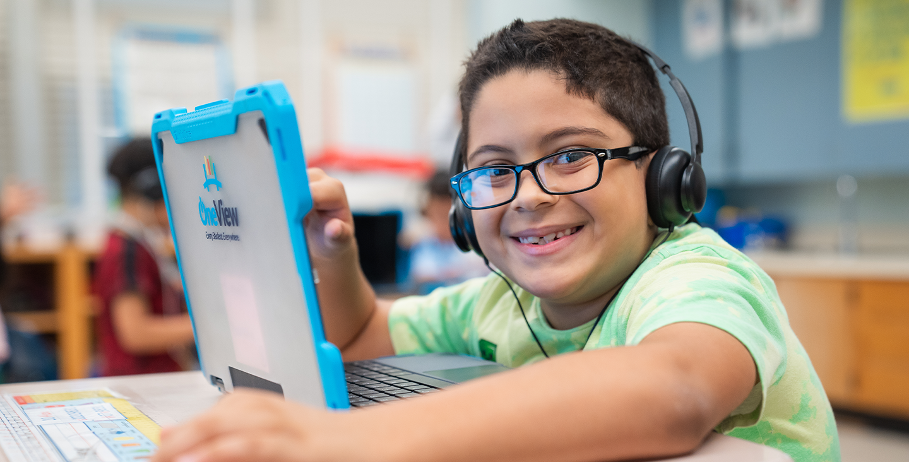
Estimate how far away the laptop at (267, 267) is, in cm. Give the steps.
Opposite edges: (160, 111), (383, 403)
Real span ≈ 27.6 cm
Apparent span = √((383 − 160)² + (403 − 111)²) = 367 px
Focal length ≈ 700 px
Distance = focal length × real span / apparent span = 700 × 27.6 / 367 = 52.6 cm
